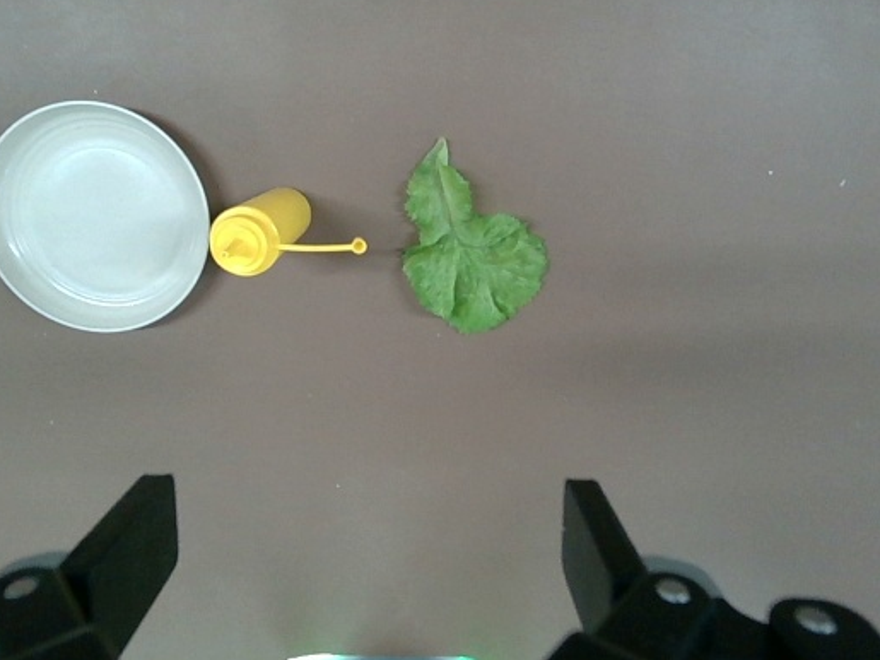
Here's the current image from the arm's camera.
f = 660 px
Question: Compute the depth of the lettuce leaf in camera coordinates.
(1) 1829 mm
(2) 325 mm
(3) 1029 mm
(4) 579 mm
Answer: (4)

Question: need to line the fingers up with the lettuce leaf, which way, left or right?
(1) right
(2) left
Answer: (1)

